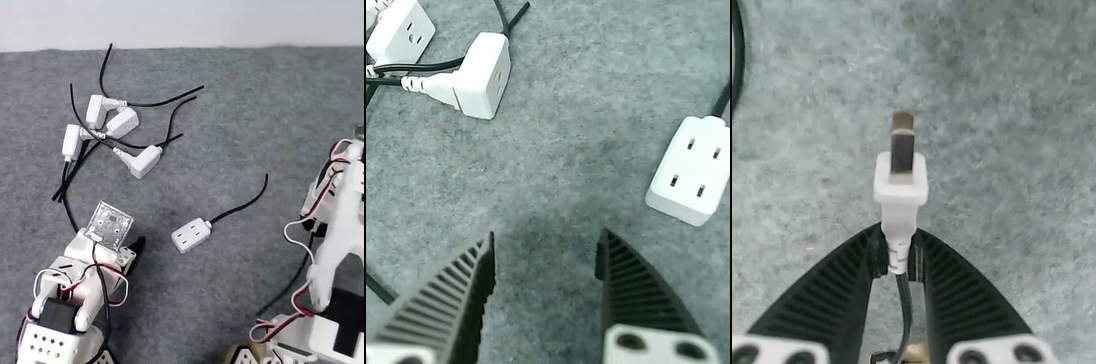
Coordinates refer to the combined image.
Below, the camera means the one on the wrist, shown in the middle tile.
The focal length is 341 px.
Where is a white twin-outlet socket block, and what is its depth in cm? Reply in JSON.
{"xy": [695, 170], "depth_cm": 15.9}
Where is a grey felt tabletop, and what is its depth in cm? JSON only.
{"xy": [577, 114], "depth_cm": 20.9}
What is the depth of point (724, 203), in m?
0.17
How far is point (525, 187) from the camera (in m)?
0.19
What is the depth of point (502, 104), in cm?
22.2
